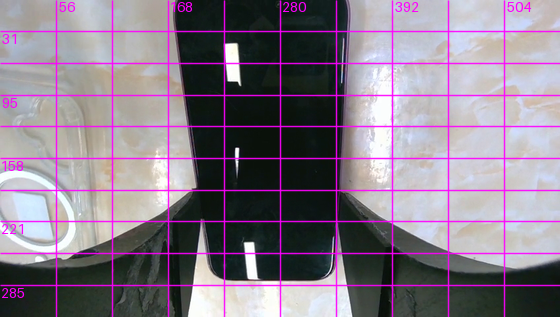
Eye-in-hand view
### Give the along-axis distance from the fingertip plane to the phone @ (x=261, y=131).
16 millimetres

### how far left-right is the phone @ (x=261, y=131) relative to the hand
5 millimetres left

